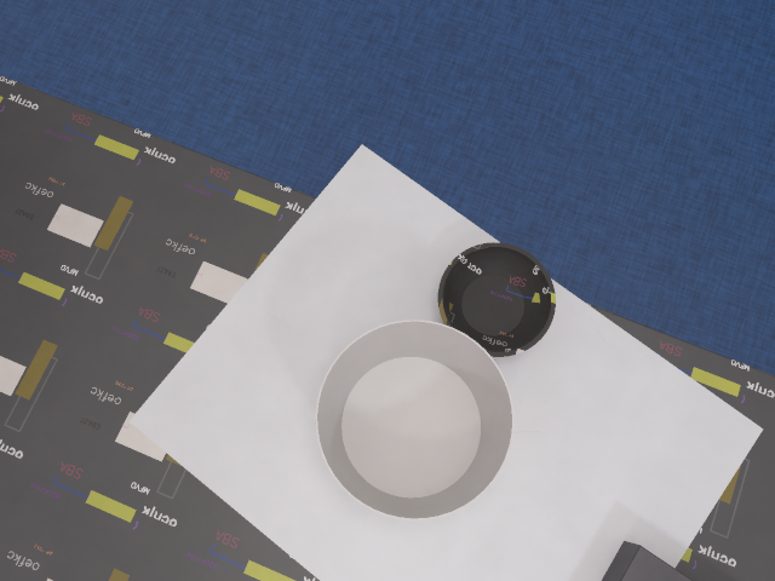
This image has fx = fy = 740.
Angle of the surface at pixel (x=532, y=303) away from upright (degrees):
49
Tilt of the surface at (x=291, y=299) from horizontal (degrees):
0
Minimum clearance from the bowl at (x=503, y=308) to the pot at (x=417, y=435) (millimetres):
15
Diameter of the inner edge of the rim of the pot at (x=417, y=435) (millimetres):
152
